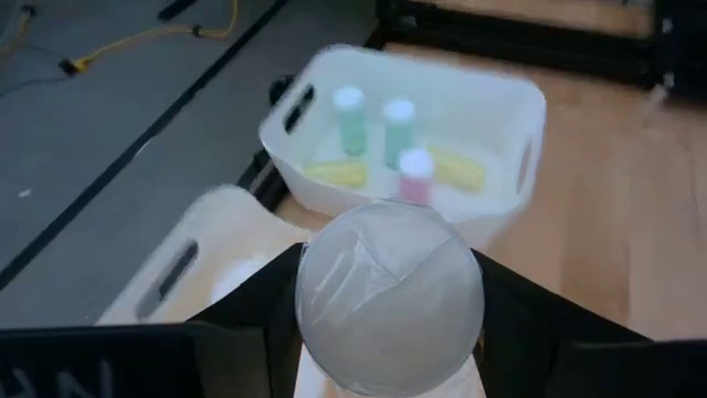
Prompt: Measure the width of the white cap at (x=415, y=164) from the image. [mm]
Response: 26 mm

